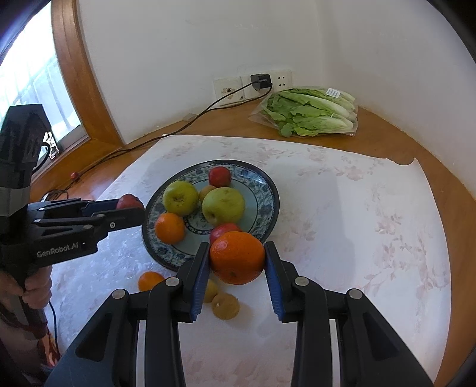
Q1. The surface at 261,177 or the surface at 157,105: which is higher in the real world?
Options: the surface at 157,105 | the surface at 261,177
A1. the surface at 157,105

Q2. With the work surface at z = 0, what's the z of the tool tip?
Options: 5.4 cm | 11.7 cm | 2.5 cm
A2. 5.4 cm

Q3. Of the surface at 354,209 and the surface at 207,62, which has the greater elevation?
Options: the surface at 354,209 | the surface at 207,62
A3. the surface at 207,62

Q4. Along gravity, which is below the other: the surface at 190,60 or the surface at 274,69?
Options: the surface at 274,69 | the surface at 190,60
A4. the surface at 274,69

